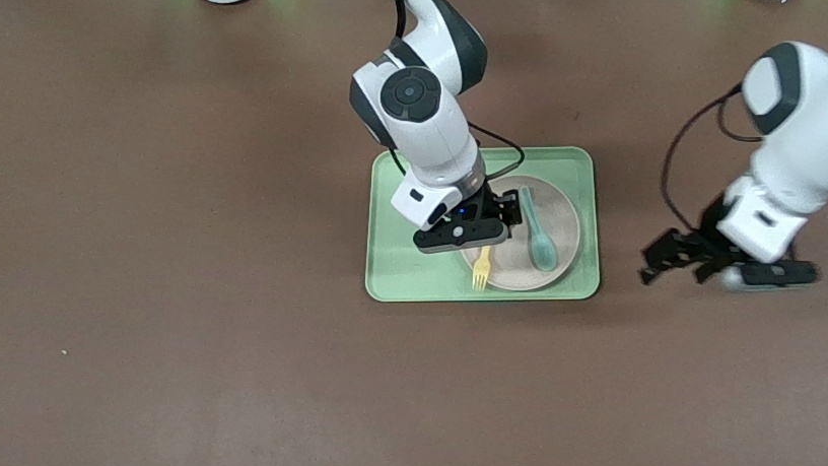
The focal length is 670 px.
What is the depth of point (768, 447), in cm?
100.0
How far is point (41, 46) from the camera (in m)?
1.278
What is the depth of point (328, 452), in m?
1.011
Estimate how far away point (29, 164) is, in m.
1.189
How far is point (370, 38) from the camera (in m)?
1.272
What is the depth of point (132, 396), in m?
1.049
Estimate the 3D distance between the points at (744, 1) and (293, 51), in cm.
86.6
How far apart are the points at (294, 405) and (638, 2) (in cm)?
95.0
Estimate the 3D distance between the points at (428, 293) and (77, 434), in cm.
57.3
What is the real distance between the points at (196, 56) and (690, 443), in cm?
110.0
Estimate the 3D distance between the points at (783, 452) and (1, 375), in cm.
121.5
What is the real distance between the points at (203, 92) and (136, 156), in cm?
16.3
